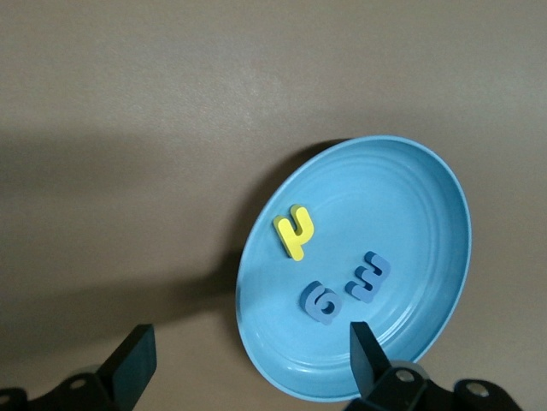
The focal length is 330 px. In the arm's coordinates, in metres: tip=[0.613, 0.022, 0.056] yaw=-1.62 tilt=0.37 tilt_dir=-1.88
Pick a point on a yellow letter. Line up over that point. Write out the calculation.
Yellow letter: at (294, 234)
Spot straight below the gripper: (235, 297)
Gap right in the image ≈ 0.045 m
Gap up in the image ≈ 0.028 m
Image right, in the arm's axes = (cos(yaw), sin(yaw)) = (cos(-1.62), sin(-1.62)) = (-0.049, -0.999)
Image up, in the arm's axes = (-sin(yaw), cos(yaw)) = (0.999, -0.049)
Move = gap right * image right + gap up * image up = 0.045 * (-0.049, -0.999) + 0.028 * (0.999, -0.049) = (0.026, -0.046) m
New position = tip + move = (0.613, 0.022) + (0.026, -0.046) = (0.639, -0.024) m
Distance to move = sqrt(0.026^2 + (-0.046)^2) = 0.053 m
Lined up to begin with (within 0.02 m)? 0.053 >= 0.02, so no
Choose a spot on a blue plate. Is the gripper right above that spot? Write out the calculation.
Blue plate: at (410, 215)
Spot straight below the gripper: (235, 297)
Gap right in the image ≈ 0.151 m
Gap up in the image ≈ 0.028 m
Image right, in the arm's axes = (cos(yaw), sin(yaw)) = (cos(-1.62), sin(-1.62)) = (-0.049, -0.999)
Image up, in the arm's axes = (-sin(yaw), cos(yaw)) = (0.999, -0.049)
Move = gap right * image right + gap up * image up = 0.151 * (-0.049, -0.999) + 0.028 * (0.999, -0.049) = (0.021, -0.152) m
New position = tip + move = (0.613, 0.022) + (0.021, -0.152) = (0.634, -0.130) m
Distance to move = sqrt(0.021^2 + (-0.152)^2) = 0.153 m
Lined up (within 0.02 m)? 0.153 >= 0.02, so no
